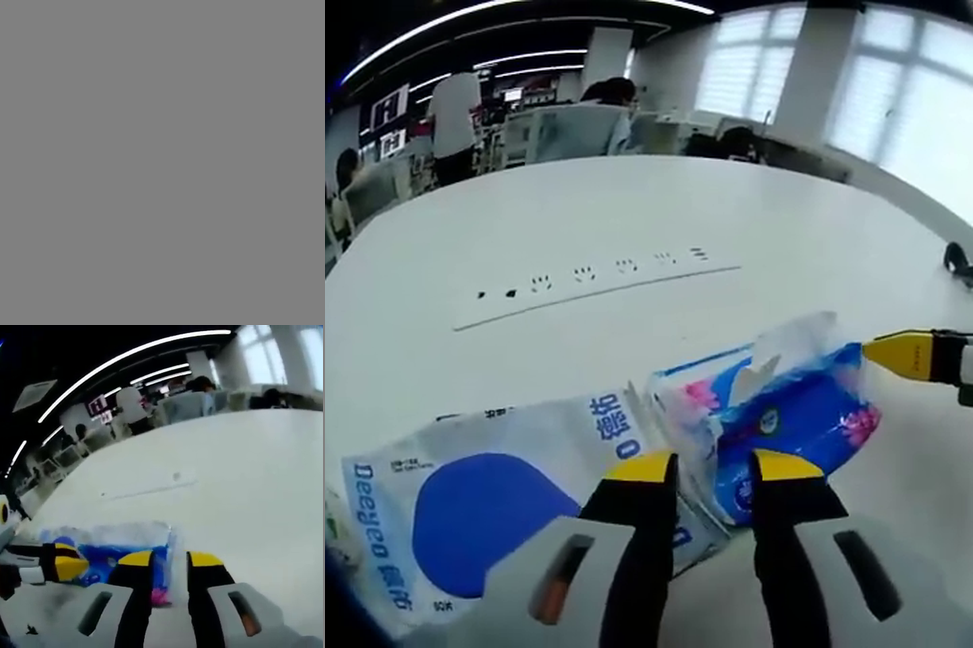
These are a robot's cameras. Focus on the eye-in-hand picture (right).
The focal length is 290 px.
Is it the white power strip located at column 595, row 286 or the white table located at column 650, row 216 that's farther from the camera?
the white table
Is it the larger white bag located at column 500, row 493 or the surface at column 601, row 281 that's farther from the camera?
the surface at column 601, row 281
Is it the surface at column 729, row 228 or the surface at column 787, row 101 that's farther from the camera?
the surface at column 787, row 101
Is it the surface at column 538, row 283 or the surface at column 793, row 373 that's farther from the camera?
the surface at column 538, row 283
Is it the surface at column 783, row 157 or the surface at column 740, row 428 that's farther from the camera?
the surface at column 783, row 157
